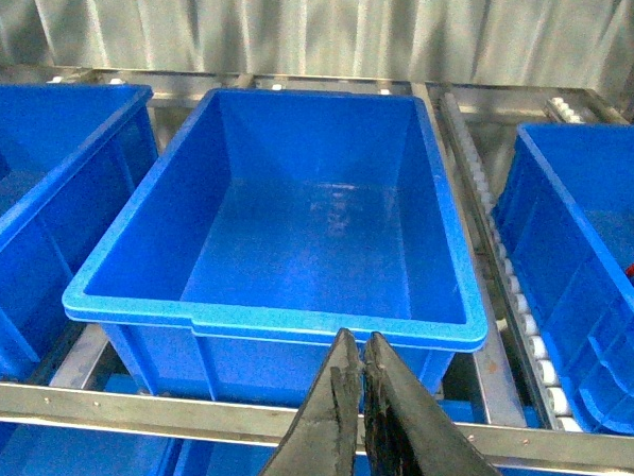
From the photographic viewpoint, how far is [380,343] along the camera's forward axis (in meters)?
0.089

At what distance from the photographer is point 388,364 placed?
0.079 m

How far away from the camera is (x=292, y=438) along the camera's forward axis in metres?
0.064

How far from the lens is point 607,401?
39.9 cm

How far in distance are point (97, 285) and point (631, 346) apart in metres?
0.479

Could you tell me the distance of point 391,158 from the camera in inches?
29.97

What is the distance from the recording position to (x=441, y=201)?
492 mm

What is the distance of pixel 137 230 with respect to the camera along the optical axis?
455 mm

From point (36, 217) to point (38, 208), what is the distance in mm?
17

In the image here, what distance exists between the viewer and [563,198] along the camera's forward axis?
1.621ft

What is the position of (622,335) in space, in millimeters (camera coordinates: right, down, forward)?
(281, 89, 382)

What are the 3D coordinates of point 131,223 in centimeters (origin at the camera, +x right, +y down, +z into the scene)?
(-19.4, -1.5, 44.2)

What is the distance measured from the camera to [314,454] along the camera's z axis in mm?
60

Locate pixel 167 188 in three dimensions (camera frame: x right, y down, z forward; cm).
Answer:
(-18.6, -6.1, 52.9)
